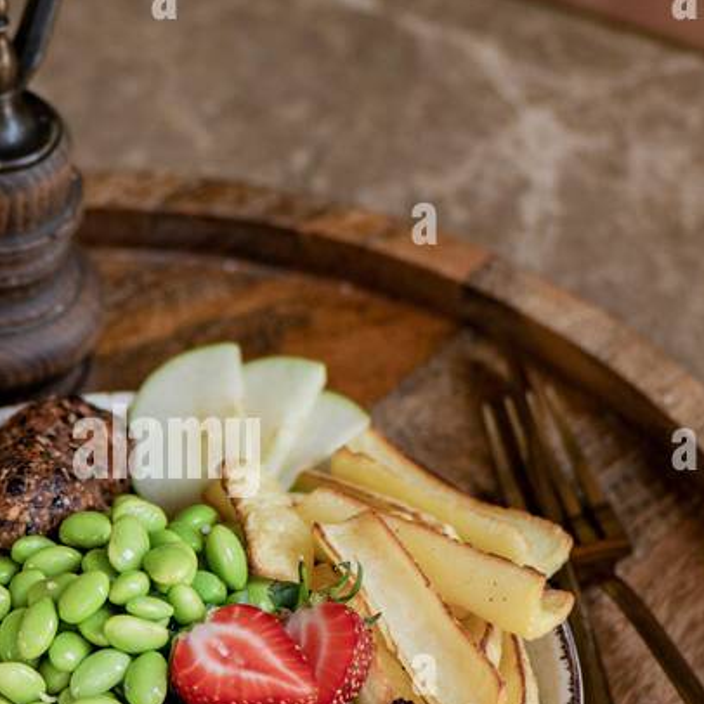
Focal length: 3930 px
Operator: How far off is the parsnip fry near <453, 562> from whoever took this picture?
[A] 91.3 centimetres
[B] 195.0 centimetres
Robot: A
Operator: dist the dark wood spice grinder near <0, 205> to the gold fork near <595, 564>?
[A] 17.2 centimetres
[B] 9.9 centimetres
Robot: A
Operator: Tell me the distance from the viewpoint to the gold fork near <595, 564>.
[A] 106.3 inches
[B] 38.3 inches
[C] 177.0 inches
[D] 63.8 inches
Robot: B
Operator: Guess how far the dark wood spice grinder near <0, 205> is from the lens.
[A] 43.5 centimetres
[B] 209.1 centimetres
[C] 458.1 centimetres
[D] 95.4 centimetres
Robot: D
